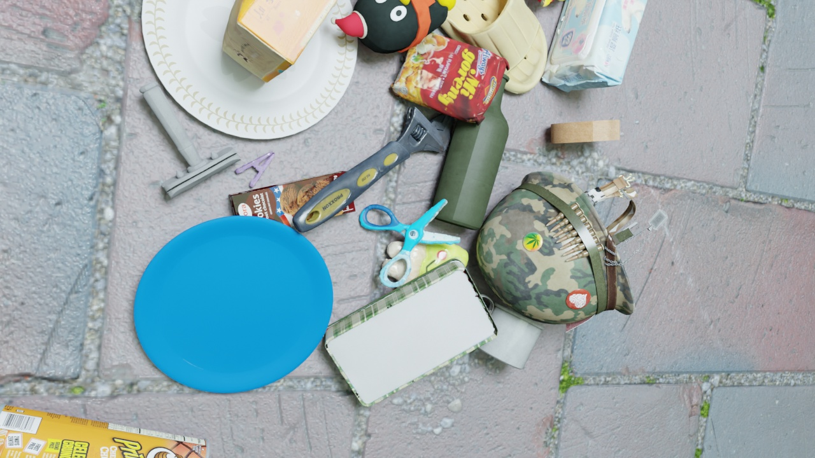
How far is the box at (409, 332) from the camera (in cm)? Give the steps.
Edge pixels: (339, 372), (480, 295)
True span ~ 20.7 cm
Span in the image = sqrt((480 - 339)**2 + (372 - 295)**2) = 161 px
Focal length ~ 580 px
Distance = focal length * true span / span in the image = 580 * 20.7 / 161 = 74.6 cm
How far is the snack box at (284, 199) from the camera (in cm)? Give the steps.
Edge pixels: (229, 197), (344, 173)
True span ~ 14.2 cm
Span in the image = sqrt((344 - 229)**2 + (197 - 173)**2) = 117 px
Distance = focal length * true span / span in the image = 580 * 14.2 / 117 = 70.4 cm
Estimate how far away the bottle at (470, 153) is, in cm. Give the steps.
Edge pixels: (504, 77), (462, 226)
True span ~ 20.6 cm
Span in the image = sqrt((504 - 462)**2 + (226 - 77)**2) = 155 px
Distance = focal length * true span / span in the image = 580 * 20.6 / 155 = 77.1 cm
